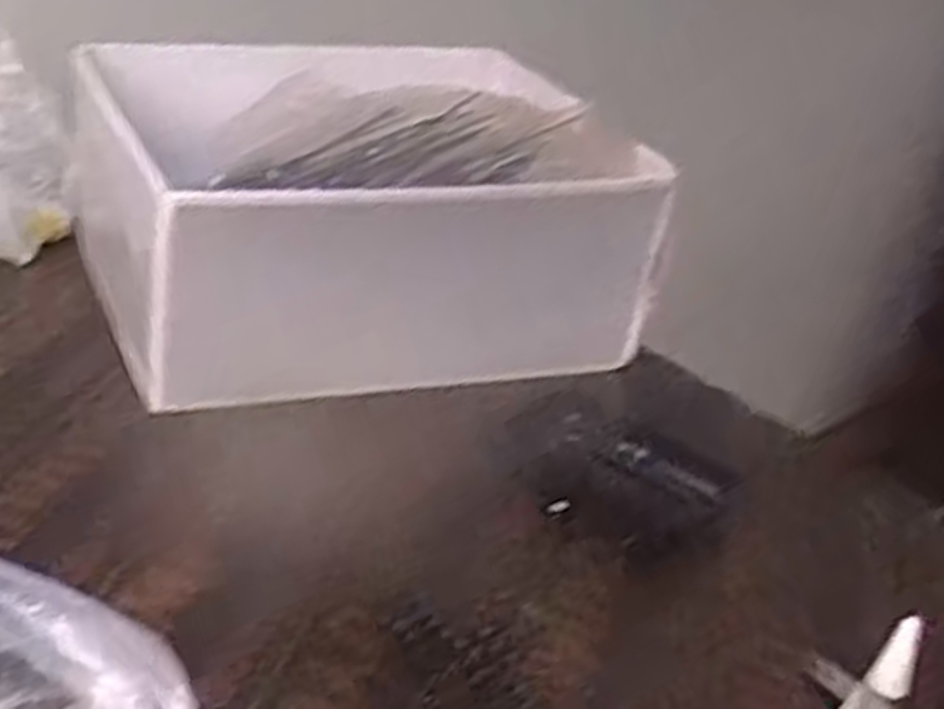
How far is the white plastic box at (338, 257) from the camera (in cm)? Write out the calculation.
Endpoints: (73, 227), (667, 227)
Physical size ~ 35.8 cm
Size in pixels = 667 - 73 = 594 px
Focal length ~ 1220 px
Distance = focal length * physical size / size in pixels = 1220 * 35.8 / 594 = 73.5 cm
